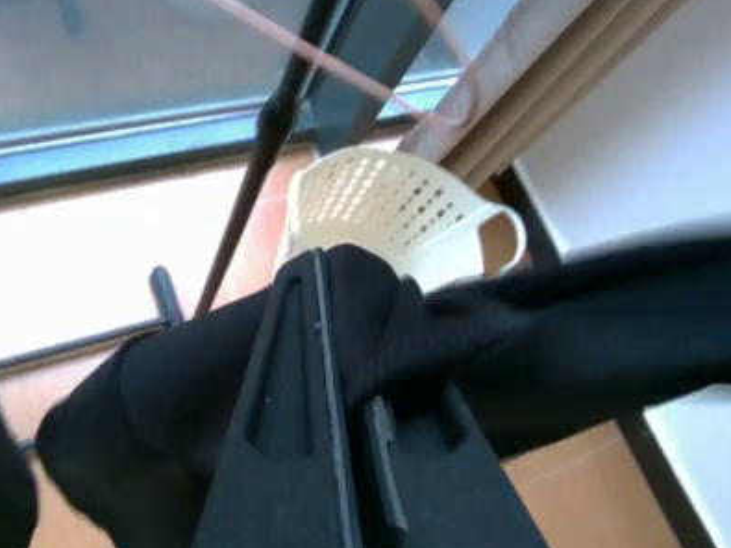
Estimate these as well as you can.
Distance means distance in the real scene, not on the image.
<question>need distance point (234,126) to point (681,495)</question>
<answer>1.273 metres</answer>
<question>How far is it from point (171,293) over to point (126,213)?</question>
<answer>0.178 metres</answer>
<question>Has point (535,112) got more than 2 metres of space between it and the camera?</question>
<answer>no</answer>
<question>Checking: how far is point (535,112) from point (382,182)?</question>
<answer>0.274 metres</answer>
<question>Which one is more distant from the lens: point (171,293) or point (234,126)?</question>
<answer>point (234,126)</answer>
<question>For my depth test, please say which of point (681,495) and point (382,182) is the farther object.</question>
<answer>point (681,495)</answer>
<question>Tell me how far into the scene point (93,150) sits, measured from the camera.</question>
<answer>1.100 metres</answer>
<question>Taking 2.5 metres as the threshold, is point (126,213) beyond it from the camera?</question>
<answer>no</answer>
